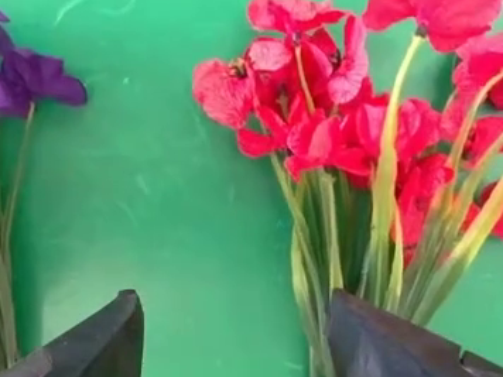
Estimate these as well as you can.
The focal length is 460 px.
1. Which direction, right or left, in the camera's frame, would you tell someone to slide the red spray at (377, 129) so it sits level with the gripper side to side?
left
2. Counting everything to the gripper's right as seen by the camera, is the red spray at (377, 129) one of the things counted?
yes
